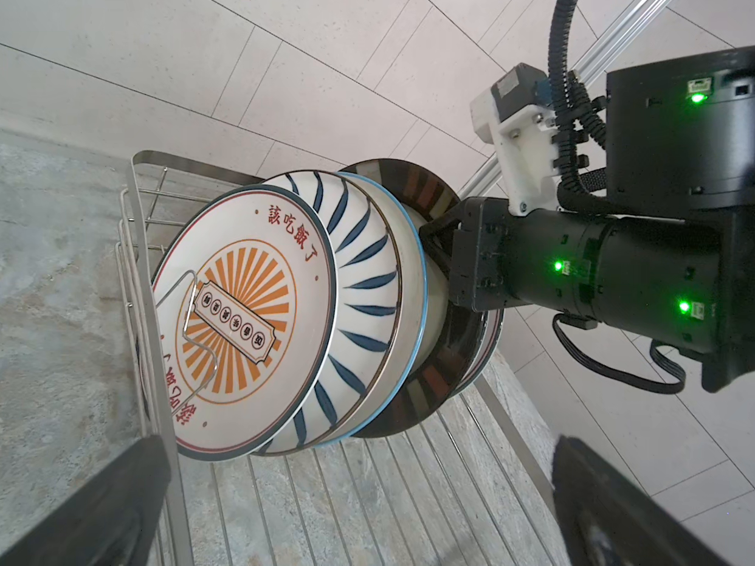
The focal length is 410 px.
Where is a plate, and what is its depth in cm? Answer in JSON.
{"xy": [253, 245], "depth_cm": 31.6}
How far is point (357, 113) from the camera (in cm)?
61.6
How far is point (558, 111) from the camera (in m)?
0.214
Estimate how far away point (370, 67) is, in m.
0.566
